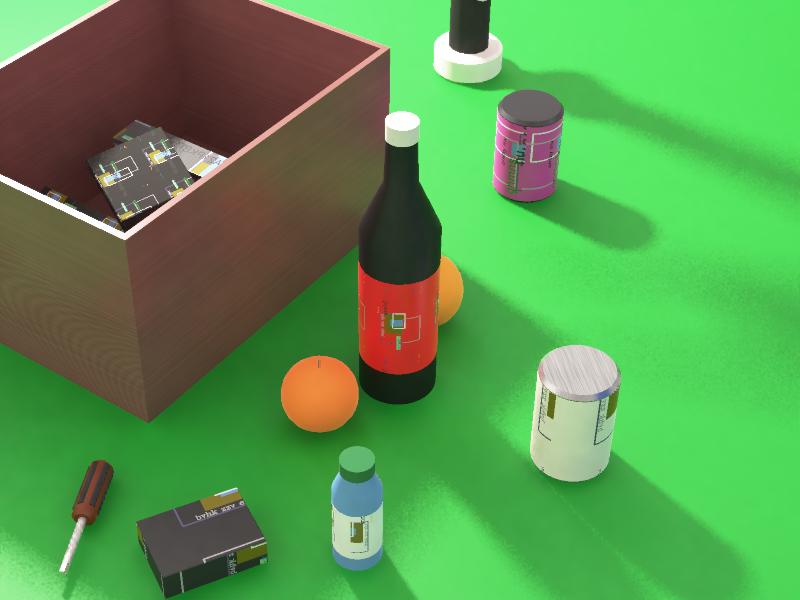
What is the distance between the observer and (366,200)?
5.298 feet

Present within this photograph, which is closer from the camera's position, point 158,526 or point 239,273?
point 158,526

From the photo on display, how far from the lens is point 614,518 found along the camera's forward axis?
4.382 ft

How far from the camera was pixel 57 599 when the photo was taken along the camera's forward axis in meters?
1.256

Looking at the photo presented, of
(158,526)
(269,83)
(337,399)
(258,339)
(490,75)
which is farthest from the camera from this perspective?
(490,75)

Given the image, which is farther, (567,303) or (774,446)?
(567,303)

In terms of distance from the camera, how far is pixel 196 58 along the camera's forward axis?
1706 mm

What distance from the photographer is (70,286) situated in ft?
4.491

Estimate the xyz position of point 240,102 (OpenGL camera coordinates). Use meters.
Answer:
(-0.182, 0.226, -1.703)

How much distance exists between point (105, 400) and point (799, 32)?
3.617ft

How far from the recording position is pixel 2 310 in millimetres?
1466

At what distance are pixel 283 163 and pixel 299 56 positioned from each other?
0.208 metres

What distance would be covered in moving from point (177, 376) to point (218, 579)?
23.5cm

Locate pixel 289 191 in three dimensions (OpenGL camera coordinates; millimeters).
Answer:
(-109, 107, -1474)

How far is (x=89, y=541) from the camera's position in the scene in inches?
51.39

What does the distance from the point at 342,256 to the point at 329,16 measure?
53.1 cm

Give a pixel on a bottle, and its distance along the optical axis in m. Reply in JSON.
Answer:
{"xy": [357, 510], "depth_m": 1.236}

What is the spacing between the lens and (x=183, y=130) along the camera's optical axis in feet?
5.861
